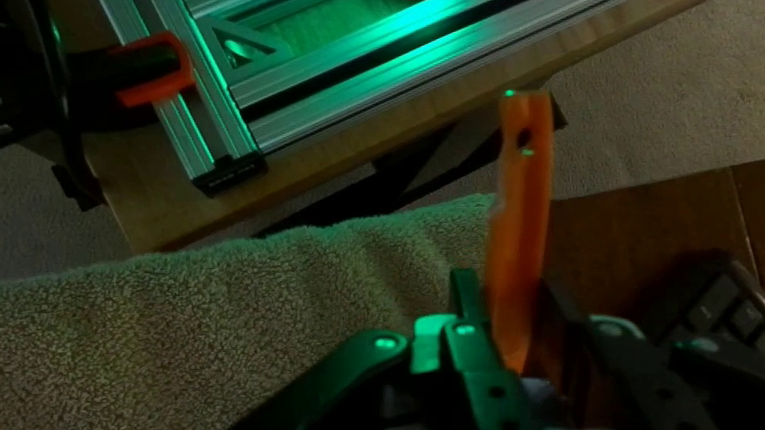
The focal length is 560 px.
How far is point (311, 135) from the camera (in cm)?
31.4
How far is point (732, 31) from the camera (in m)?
1.226
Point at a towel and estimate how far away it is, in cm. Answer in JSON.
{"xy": [212, 336], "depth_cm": 26.7}
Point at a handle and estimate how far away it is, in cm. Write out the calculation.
Position in the image: (523, 199)
Endpoints: (490, 228), (547, 233)
Size in the image = √((547 - 490)² + (233 - 228)²) = 57 px
Actual size ≈ 1.6 cm
Distance = focal length × actual size / size in the image = 560 × 1.6 / 57 = 15.7 cm
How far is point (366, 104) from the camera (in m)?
0.307
